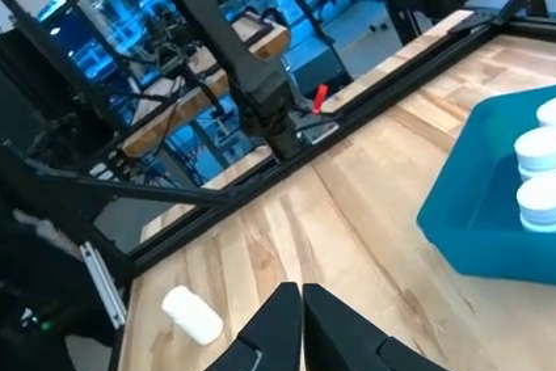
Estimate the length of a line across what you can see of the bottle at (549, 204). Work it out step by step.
Real span: about 4.4 cm
Opposite edges: (544, 174), (555, 232)
Span in pixels = sqrt((555 - 544)^2 + (232 - 174)^2) = 59 px
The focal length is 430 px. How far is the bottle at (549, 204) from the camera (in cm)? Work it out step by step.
Depth = focal length * real span / span in pixels = 430 * 4.4 / 59 = 32.1 cm
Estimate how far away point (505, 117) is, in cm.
42.9
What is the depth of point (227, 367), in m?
0.064
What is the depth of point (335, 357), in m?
0.075
